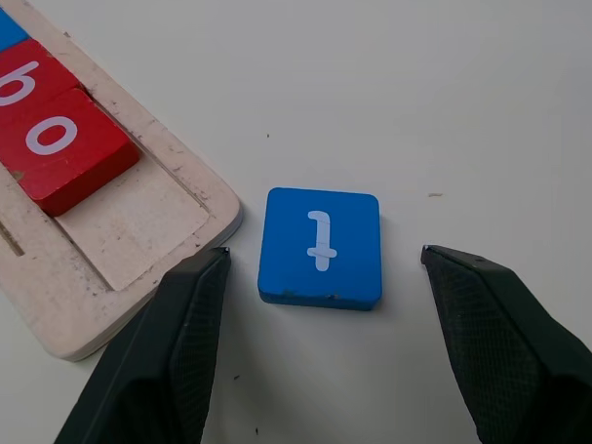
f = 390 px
[request] From the camera, how far is the surface at (72, 99)?
[reply] ~119 mm
[request] Give the 3D distance separating the surface at (500, 318) and the surface at (177, 244).
[reply] ~80 mm
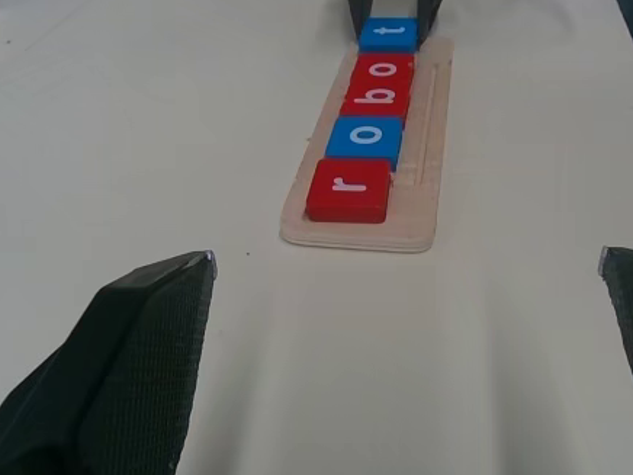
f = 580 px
[request] From the camera, how far is the surface at (269, 378)?
[reply] ~166 mm
[request] Give the 3D distance separating the surface at (391, 281) and the surface at (308, 243).
[reply] ~34 mm
